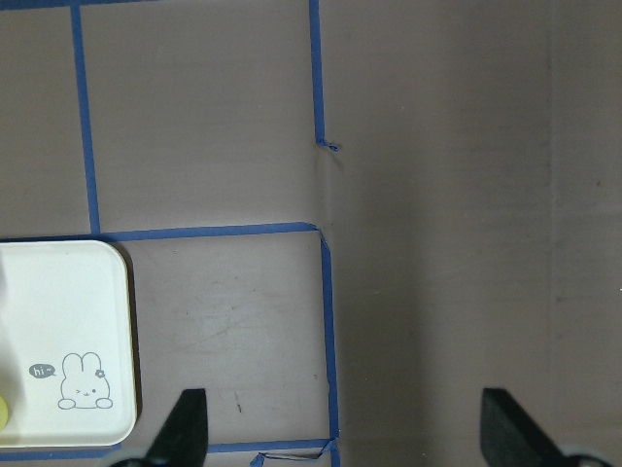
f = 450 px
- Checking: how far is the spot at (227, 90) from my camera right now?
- Around 46.1 cm
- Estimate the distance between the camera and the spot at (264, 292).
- Around 48.1 cm
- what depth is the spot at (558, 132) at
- Around 46.5 cm
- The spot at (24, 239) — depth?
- Around 47.7 cm
